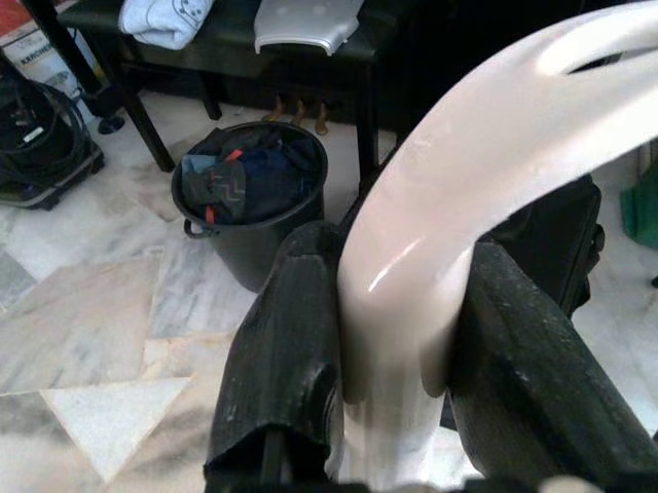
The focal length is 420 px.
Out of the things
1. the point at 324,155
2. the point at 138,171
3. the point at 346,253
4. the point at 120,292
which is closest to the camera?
the point at 346,253

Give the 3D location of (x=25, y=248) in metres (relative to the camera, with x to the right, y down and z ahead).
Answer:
(-0.790, 0.026, 1.073)

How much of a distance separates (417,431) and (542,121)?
6.5 centimetres

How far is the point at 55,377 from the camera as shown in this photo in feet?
2.800

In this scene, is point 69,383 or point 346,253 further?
point 69,383

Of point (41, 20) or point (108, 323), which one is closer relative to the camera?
point (108, 323)

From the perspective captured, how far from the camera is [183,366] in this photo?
835mm

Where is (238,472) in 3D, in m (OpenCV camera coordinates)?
(-0.017, 0.042, 0.075)

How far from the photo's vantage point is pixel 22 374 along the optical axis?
2.842 feet

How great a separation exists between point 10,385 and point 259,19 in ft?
2.854

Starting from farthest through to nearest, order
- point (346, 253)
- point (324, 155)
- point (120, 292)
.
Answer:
point (120, 292)
point (324, 155)
point (346, 253)

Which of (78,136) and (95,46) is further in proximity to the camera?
(78,136)

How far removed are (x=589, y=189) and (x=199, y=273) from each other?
80.1 centimetres

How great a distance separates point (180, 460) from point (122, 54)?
806mm

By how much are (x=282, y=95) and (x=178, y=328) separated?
0.696 metres

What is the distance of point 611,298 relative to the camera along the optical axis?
0.836 meters

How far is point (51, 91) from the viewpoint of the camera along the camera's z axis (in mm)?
1051

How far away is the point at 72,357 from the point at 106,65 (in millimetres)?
644

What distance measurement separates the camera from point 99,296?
3.135ft

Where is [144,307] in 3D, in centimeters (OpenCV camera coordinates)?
(-41.5, 15.4, 92.4)

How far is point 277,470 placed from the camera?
0.223ft

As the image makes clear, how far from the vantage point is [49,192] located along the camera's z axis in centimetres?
110.2

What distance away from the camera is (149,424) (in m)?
0.777
